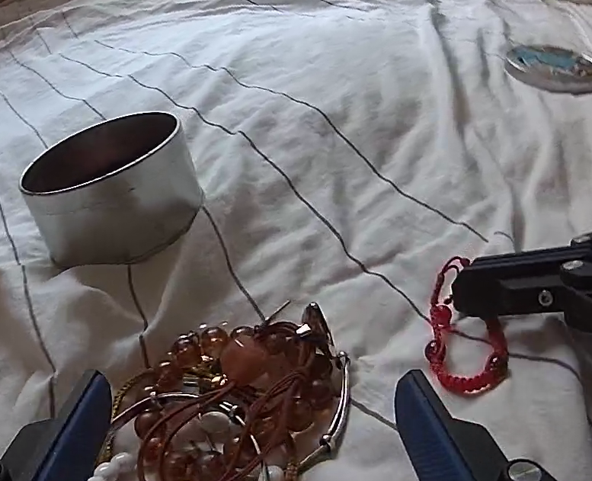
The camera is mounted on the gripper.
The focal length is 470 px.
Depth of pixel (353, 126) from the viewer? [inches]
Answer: 11.7 inches
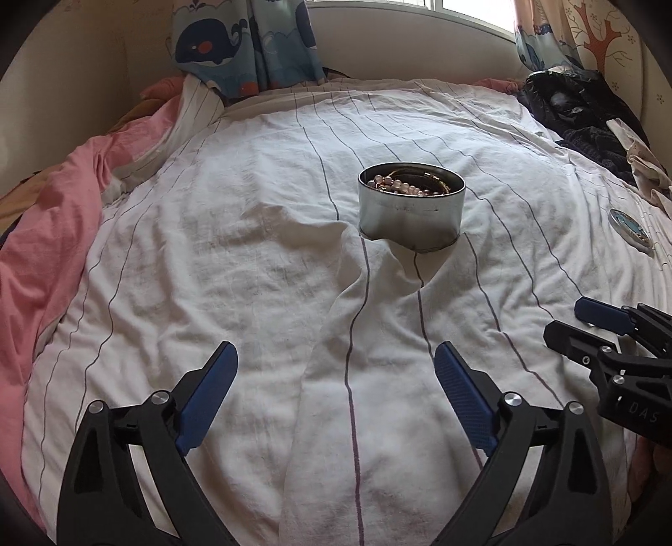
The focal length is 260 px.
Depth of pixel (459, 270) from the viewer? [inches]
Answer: 6.6 inches
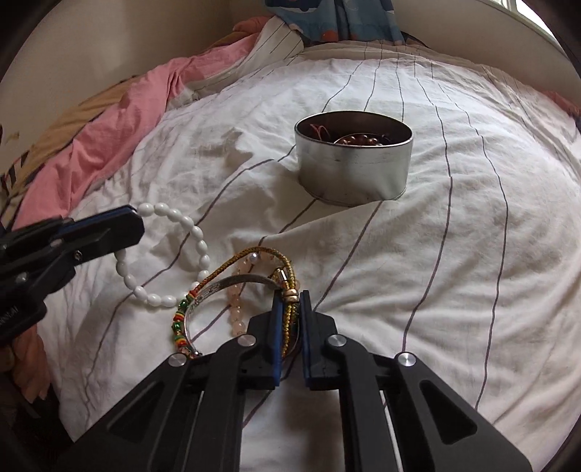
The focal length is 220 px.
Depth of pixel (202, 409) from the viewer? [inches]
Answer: 1.7 inches
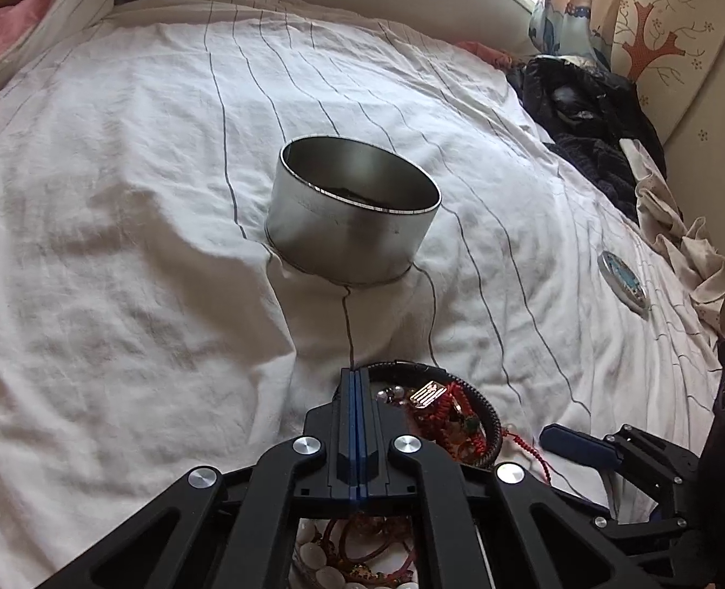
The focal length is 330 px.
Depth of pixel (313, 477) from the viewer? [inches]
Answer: 2.7 inches
